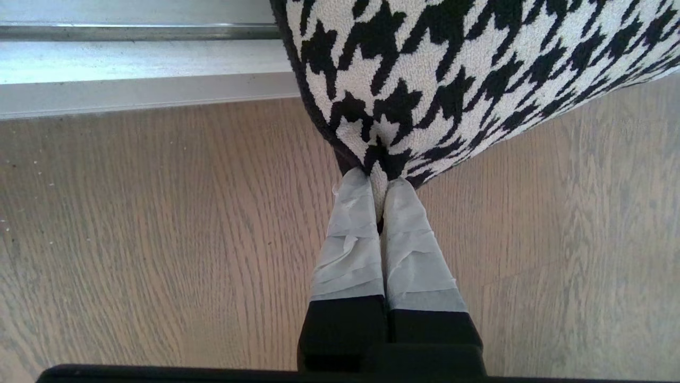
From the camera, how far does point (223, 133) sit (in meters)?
0.250

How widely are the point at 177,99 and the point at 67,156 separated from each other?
0.294ft

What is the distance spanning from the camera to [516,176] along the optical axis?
37.1 centimetres

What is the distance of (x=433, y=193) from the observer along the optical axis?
13.16 inches

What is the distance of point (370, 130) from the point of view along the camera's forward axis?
107mm

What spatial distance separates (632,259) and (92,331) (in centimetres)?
65.0

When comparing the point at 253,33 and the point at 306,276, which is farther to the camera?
the point at 306,276

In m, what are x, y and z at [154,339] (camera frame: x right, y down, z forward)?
(-0.143, 0.109, 0.262)

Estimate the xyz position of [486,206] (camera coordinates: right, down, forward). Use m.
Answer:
(0.155, 0.010, 0.364)

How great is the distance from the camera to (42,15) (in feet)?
0.486

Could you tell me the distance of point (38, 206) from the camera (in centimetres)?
21.7

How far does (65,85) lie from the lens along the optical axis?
16.2 cm

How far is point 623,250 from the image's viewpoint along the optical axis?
0.478 meters

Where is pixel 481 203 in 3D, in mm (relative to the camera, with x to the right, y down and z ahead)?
(147, 7, 360)

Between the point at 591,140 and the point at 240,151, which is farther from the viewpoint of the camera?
the point at 591,140

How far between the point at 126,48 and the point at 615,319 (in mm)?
669

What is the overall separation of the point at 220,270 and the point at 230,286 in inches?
0.64

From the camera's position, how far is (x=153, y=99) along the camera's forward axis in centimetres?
19.0

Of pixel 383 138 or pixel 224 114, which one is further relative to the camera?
pixel 224 114

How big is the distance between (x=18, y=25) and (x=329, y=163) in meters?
0.196

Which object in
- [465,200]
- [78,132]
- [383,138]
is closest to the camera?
[383,138]

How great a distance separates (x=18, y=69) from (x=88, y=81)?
2.5 centimetres

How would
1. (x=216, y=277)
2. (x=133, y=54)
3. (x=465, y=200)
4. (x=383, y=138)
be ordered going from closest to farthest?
(x=383, y=138), (x=133, y=54), (x=216, y=277), (x=465, y=200)
